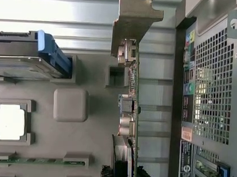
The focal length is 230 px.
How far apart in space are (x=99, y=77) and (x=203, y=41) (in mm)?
149

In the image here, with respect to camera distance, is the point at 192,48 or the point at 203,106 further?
the point at 192,48

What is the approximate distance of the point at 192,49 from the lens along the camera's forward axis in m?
0.307

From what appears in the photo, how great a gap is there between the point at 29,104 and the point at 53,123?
44 millimetres

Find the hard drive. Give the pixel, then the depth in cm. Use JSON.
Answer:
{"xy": [16, 64], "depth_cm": 20.4}

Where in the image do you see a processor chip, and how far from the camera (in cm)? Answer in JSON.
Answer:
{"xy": [8, 123], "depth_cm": 30.9}

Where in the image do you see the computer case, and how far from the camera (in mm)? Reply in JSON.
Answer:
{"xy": [216, 93], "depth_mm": 232}

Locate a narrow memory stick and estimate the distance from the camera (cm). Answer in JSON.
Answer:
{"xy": [33, 160], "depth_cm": 30.9}

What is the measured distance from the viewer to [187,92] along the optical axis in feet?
1.037

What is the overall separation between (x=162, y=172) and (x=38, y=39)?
0.871 feet

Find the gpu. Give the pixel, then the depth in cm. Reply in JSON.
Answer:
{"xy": [132, 105], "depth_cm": 15.2}

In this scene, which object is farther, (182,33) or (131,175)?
(182,33)

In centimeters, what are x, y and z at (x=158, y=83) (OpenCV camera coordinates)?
(6.1, -0.7, 34.7)

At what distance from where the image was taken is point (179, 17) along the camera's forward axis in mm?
326

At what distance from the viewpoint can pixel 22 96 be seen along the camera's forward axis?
328 mm

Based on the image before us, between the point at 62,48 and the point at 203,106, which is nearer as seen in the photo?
the point at 203,106

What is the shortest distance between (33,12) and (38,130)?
177mm

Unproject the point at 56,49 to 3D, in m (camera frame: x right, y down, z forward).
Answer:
(-0.057, -0.036, 0.209)

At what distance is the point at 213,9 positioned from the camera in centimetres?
29.3

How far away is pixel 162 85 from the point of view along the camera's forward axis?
34.7 cm

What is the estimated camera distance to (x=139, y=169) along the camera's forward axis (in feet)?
0.466

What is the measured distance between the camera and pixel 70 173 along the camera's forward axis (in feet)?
1.061
